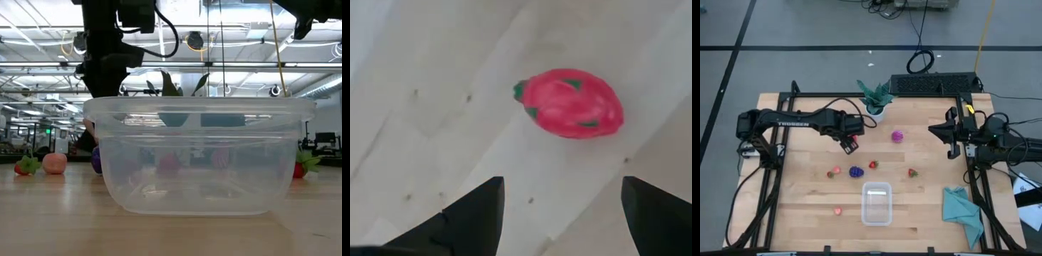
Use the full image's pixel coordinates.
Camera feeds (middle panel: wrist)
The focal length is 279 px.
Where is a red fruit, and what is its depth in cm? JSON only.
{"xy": [568, 103], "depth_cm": 17.7}
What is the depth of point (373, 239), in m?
0.272
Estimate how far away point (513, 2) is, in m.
0.216
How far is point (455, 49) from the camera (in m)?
0.230
